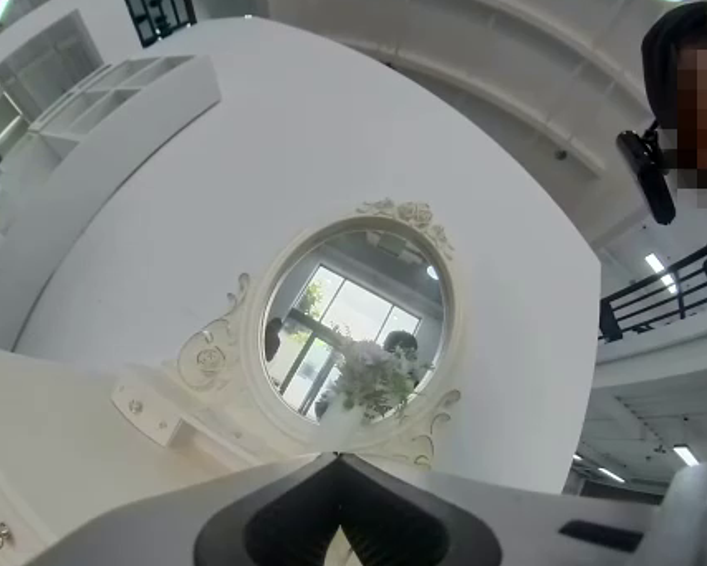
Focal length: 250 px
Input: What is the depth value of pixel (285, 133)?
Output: 96.6 cm
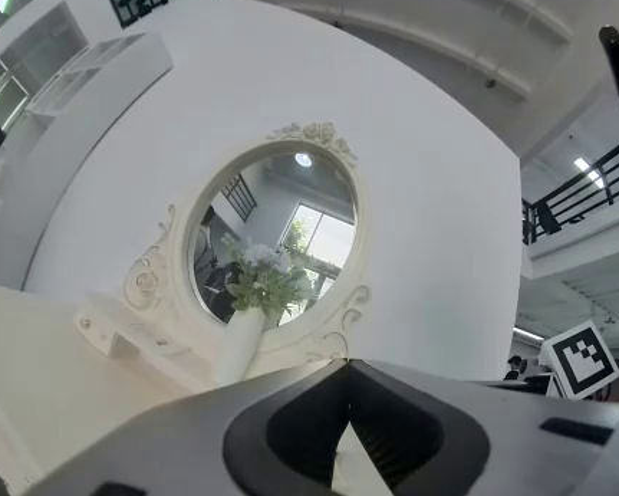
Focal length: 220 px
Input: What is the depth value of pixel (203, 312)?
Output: 54.2 cm
